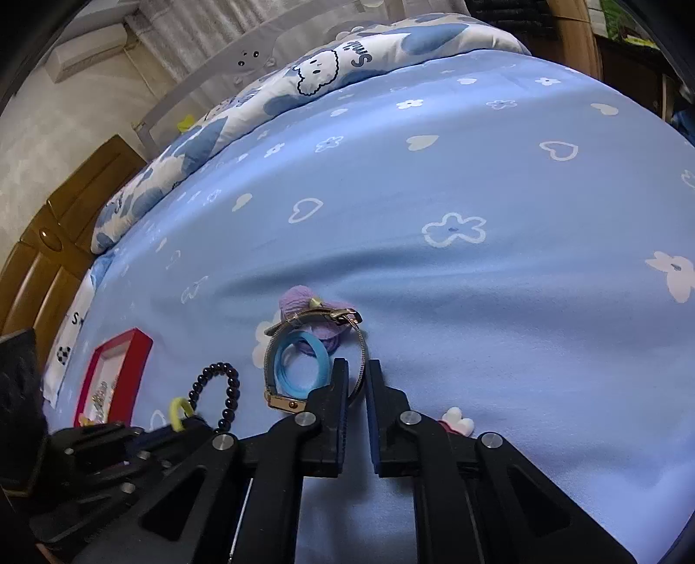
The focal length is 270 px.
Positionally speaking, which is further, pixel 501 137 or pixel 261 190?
pixel 261 190

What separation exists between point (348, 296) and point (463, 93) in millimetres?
371

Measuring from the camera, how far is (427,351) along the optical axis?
119 millimetres

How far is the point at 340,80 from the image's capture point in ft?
1.929

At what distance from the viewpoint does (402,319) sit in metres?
0.134

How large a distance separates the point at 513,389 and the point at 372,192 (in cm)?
18.5

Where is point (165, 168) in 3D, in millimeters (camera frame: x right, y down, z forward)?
(-727, -501, 754)

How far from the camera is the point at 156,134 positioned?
3.812 ft

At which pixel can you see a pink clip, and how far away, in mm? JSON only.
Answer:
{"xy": [456, 423], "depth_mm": 89}

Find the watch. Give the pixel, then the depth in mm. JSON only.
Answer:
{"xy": [272, 352], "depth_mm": 145}

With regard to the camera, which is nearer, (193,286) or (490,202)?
(490,202)

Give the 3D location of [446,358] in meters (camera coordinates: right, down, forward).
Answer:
(0.042, 0.027, 0.113)

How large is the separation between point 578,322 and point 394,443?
0.095 meters

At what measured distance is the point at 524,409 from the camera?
3.29 inches

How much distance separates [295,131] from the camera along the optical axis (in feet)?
1.446

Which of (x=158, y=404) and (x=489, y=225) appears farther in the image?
(x=158, y=404)

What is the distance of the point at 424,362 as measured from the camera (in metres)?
0.117

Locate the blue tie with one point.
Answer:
[300,369]

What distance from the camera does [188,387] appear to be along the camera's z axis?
176 millimetres

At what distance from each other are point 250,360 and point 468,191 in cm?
19.0
